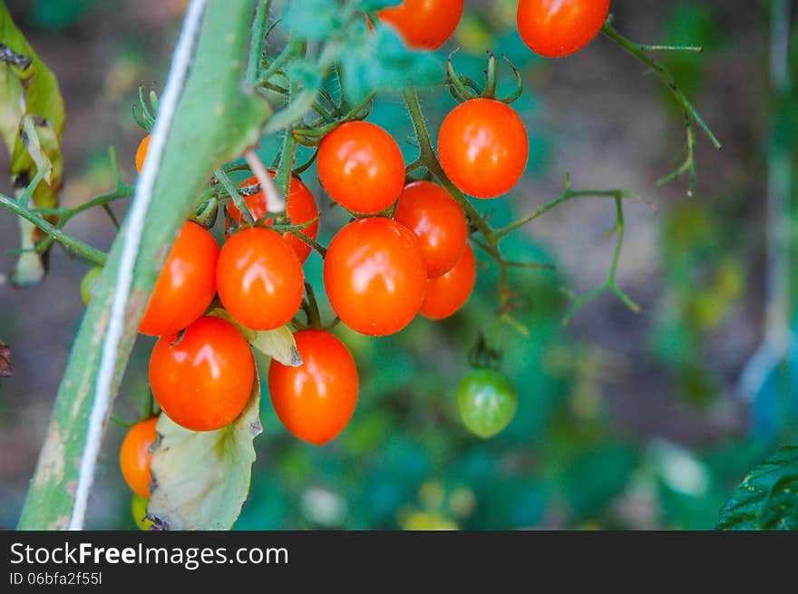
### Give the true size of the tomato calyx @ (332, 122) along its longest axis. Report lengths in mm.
22

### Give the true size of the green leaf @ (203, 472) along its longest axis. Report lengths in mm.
44

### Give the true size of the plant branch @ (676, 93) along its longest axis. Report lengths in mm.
51

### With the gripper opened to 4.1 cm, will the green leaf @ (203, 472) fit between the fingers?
Yes.

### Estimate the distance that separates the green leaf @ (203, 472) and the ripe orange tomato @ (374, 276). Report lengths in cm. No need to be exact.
7

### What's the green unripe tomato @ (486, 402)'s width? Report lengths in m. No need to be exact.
0.02

